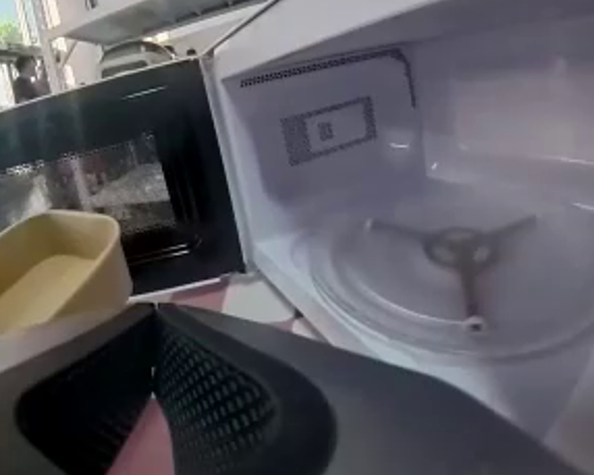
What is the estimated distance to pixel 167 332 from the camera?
0.10 metres

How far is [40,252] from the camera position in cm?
18.8

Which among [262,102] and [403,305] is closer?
[403,305]

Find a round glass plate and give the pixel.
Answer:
(464, 281)

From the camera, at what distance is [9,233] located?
0.17m

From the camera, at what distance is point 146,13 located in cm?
98.7

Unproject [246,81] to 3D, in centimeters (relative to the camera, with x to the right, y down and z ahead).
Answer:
(-4.0, -14.5, 27.3)

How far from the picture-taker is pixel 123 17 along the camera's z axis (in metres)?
0.92

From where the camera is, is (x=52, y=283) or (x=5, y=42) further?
(x=5, y=42)

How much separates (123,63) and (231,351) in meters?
1.34

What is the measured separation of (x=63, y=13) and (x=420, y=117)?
23.262ft

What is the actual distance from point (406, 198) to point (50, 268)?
38.0cm

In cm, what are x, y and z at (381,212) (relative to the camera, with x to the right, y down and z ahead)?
(9.2, -2.5, 36.8)

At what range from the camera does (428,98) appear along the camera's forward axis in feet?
1.27

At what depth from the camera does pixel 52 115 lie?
21.8 cm

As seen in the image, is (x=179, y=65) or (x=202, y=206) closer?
(x=179, y=65)

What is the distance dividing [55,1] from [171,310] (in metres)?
7.33

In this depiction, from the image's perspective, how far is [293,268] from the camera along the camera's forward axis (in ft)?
0.98
